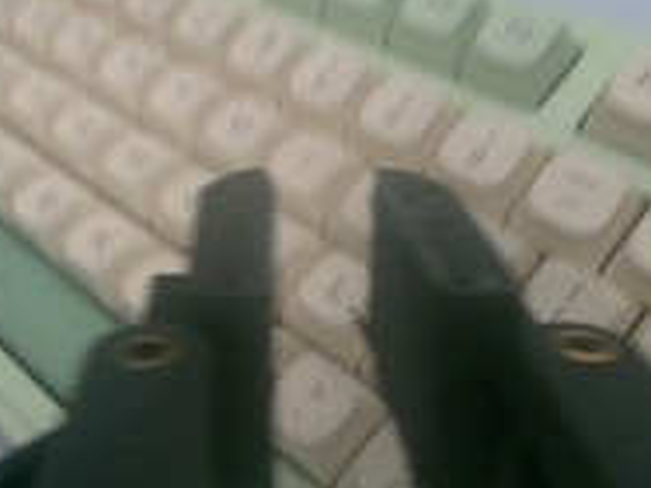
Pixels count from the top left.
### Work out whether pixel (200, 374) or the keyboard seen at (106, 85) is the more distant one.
the keyboard seen at (106, 85)

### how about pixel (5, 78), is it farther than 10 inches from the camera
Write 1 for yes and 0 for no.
0

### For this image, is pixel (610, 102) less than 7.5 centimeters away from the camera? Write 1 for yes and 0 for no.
0

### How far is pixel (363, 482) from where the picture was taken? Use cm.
11.6 centimeters

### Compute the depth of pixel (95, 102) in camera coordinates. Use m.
0.174 meters

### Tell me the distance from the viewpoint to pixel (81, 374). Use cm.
7.0 centimeters

